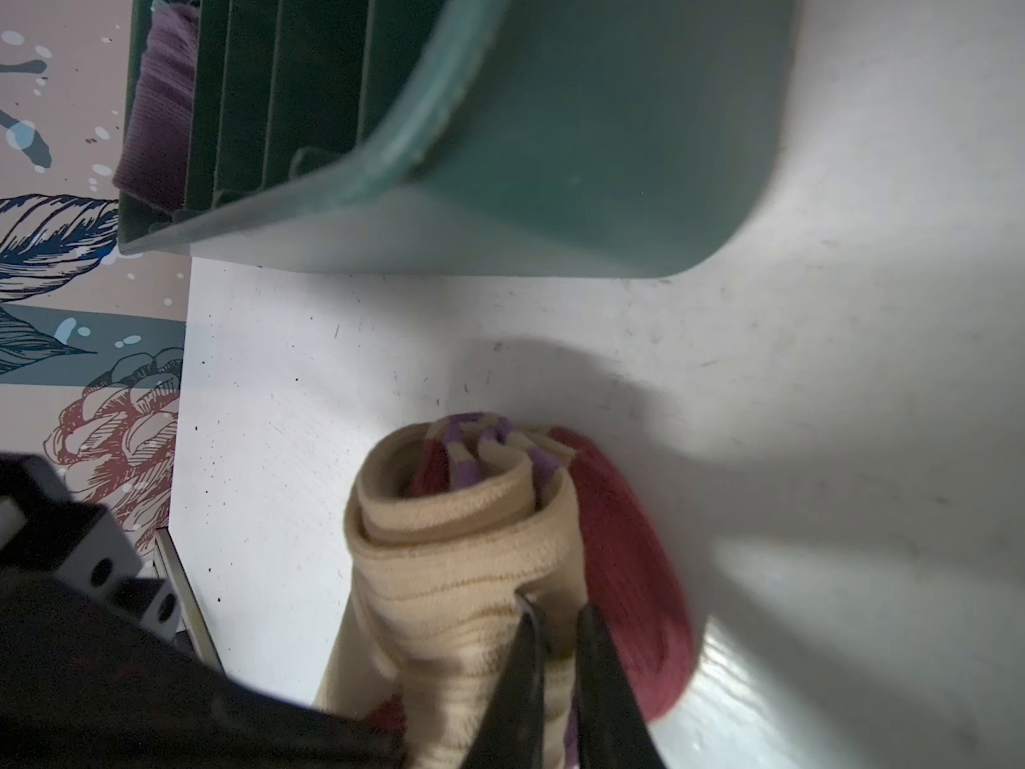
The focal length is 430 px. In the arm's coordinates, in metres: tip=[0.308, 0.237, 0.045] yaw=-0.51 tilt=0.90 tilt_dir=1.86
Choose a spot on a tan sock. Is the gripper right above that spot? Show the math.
Tan sock: at (448, 551)
Spot straight below the gripper: (554, 624)
Gap right in the image: about -0.013 m
Gap up in the image: about 0.016 m
Image right, in the arm's axes = (cos(yaw), sin(yaw)) = (cos(-0.51), sin(-0.51)) = (0.873, -0.488)
Image up, in the arm's axes = (-sin(yaw), cos(yaw)) = (0.488, 0.873)
Move = gap right * image right + gap up * image up = -0.013 * (0.873, -0.488) + 0.016 * (0.488, 0.873) = (-0.004, 0.020) m
Goal = tip + move = (0.308, 0.237) + (-0.004, 0.020) = (0.304, 0.257) m
Length of the move = sqrt((-0.004)^2 + 0.020^2) = 0.02040 m
Lined up (within 0.02 m)? 0.02040 >= 0.02, so no
